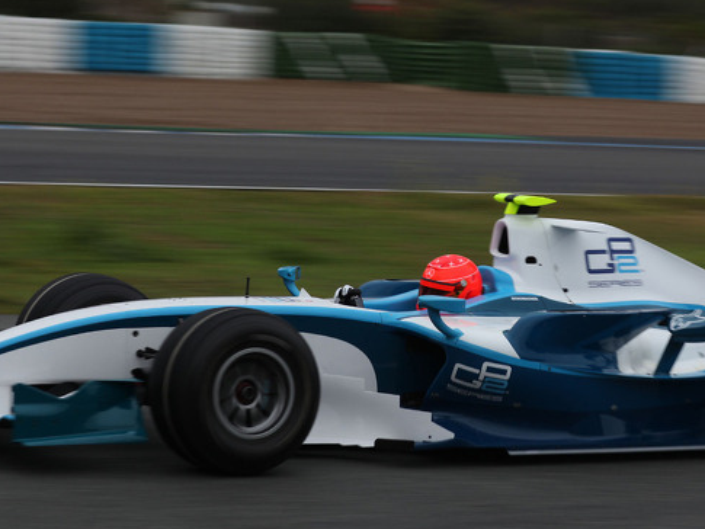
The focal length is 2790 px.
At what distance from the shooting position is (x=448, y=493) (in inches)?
423

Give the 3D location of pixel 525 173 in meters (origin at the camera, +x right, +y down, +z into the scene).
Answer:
(2.03, -1.07, 32.73)

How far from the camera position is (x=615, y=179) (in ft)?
107

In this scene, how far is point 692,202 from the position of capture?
30103 millimetres

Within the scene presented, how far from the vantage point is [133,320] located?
35.7ft

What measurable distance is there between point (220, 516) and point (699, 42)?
66.9 meters

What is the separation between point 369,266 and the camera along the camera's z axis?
22018 millimetres

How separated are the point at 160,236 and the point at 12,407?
1290 cm

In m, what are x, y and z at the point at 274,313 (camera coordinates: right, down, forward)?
(-0.32, 0.20, 11.28)

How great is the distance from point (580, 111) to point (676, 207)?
18.4 metres

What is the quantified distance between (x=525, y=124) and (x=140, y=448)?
32.2 metres

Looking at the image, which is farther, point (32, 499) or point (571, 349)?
point (571, 349)

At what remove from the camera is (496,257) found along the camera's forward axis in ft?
44.0

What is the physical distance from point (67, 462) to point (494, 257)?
329 cm

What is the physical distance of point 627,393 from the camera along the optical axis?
482 inches

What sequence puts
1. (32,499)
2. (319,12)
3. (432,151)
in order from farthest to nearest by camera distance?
(319,12) → (432,151) → (32,499)

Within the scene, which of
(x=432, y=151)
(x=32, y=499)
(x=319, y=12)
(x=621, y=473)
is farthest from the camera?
(x=319, y=12)

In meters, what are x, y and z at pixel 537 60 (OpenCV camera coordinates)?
(3.43, -3.80, 51.90)

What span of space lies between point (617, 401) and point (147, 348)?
7.73ft

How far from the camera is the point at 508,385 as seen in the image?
1175 centimetres

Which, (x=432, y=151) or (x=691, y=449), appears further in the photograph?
(x=432, y=151)

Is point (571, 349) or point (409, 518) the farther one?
point (571, 349)

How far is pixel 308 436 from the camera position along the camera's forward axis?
1136 centimetres
